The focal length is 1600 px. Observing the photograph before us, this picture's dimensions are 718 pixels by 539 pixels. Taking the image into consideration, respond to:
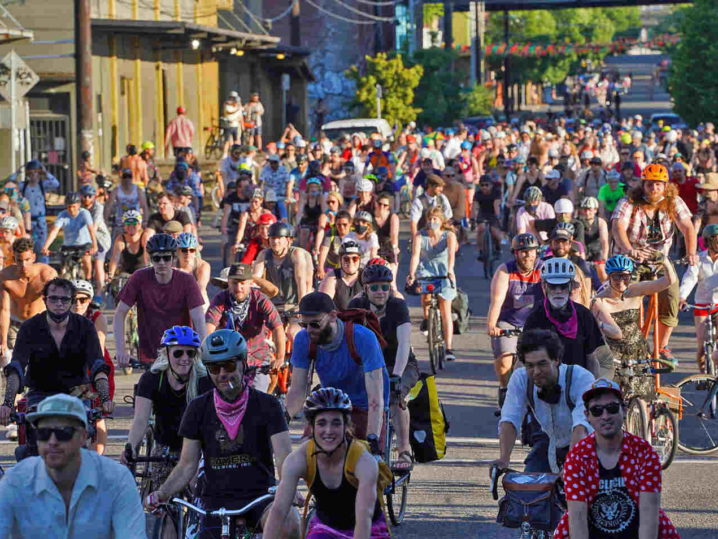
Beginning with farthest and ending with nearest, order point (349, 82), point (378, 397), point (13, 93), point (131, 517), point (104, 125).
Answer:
point (349, 82) → point (104, 125) → point (13, 93) → point (378, 397) → point (131, 517)

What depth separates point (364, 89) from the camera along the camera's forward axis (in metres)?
61.1

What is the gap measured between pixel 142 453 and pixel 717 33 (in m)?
55.8

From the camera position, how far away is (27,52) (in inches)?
1664

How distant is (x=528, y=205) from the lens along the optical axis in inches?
826

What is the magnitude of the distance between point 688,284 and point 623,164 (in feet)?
29.3

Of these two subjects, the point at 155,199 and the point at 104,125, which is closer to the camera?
the point at 155,199

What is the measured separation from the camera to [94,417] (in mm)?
10022

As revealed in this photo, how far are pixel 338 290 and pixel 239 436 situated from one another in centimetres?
666

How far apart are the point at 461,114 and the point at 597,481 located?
65.3m

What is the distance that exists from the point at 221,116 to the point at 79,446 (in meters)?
48.5

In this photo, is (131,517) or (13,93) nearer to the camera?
(131,517)

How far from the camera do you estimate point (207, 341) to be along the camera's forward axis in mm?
7910

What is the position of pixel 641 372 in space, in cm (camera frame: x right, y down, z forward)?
(221, 81, 1252)

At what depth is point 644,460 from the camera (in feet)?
23.3

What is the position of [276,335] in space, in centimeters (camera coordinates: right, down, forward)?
(-64, 51, 1227)

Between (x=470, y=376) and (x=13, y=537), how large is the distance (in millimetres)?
11739

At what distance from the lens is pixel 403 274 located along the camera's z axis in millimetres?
25221

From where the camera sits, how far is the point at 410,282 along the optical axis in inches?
693

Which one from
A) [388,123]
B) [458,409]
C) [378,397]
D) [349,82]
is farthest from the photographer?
[349,82]

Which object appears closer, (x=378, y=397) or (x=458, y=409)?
(x=378, y=397)

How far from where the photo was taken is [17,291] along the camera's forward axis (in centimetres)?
1382

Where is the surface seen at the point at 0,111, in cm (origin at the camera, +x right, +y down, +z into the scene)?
(-563, -248, 2502)
